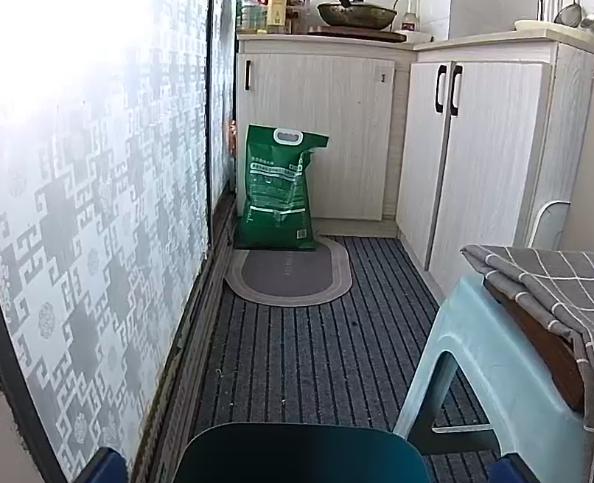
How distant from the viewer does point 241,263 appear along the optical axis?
55.71 inches

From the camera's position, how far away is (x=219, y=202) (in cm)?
150.2

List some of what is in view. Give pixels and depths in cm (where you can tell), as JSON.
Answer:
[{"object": "pale blue plastic stool", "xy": [485, 369], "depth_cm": 32.6}, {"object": "green bag", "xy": [279, 188], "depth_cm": 150.2}, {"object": "patterned sliding glass door", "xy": [101, 163]}]

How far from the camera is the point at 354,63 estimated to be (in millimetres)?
1460

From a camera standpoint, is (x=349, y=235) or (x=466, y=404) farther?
(x=349, y=235)

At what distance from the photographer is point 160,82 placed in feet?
2.11

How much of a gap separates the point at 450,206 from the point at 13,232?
1025 millimetres

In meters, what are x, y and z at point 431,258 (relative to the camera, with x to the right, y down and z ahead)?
(0.376, 0.040, 1.236)

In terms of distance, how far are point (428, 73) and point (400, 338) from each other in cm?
79.4

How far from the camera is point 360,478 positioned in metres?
0.41

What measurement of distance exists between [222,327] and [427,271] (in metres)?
0.60

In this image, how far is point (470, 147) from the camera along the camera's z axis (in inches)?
38.85

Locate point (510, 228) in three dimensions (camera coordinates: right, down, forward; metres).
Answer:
(0.394, -0.037, 0.780)

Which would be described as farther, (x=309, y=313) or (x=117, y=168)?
(x=309, y=313)

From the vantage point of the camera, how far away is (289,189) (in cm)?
150.4

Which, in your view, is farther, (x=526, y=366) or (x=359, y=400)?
(x=359, y=400)

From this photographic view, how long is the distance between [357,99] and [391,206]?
16.38 inches

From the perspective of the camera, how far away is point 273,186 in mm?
1500
